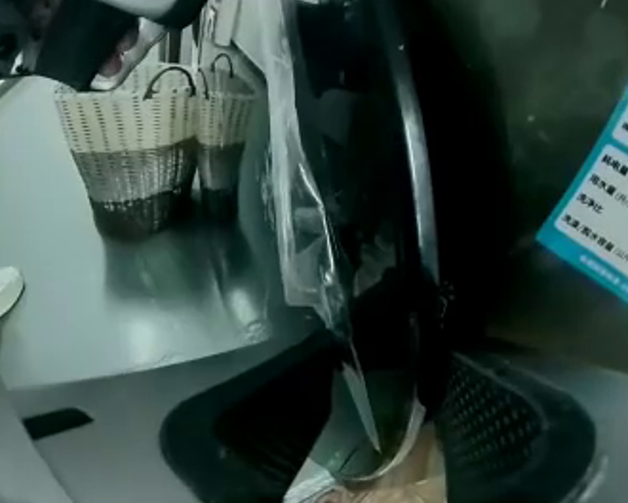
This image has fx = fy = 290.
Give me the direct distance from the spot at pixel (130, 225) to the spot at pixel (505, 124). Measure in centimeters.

95.3cm.

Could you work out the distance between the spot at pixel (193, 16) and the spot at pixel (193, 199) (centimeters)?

96.5cm.

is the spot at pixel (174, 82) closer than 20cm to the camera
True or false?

False.

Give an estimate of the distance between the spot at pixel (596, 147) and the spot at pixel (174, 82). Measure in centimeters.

78.7cm.

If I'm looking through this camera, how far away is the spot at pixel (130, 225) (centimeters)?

81.3cm.

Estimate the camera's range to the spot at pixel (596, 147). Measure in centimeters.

5.1cm.

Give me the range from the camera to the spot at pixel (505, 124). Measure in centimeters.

7.2cm.

